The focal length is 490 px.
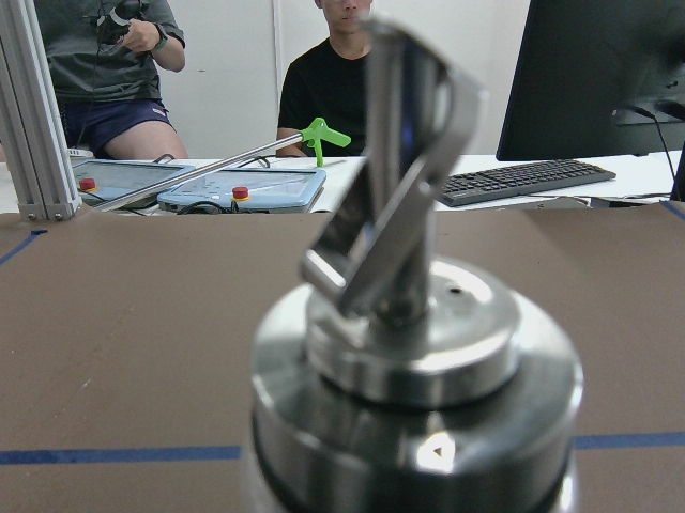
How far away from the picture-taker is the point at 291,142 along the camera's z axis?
1141 millimetres

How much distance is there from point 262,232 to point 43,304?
24.1 centimetres

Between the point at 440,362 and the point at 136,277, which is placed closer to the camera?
the point at 440,362

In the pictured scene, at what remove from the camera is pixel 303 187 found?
0.981 m

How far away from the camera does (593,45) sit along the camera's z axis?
687mm

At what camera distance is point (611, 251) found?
21.50 inches

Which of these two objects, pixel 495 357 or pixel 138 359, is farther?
pixel 138 359

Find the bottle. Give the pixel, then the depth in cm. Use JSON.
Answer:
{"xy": [412, 375], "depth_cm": 14.1}

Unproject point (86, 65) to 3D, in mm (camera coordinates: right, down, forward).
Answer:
(-770, -567, 1476)

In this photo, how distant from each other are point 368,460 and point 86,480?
21.8 cm

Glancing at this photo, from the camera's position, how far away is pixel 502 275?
1.634 feet

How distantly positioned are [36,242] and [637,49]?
0.837 meters

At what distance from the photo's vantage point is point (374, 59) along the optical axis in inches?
5.40

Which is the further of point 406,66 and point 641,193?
point 641,193

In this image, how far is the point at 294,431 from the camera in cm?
14.5

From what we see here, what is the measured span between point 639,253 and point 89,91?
1526 mm

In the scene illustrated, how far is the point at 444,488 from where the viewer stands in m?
0.135

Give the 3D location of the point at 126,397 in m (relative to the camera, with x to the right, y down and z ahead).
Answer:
(-0.148, 0.097, 0.338)
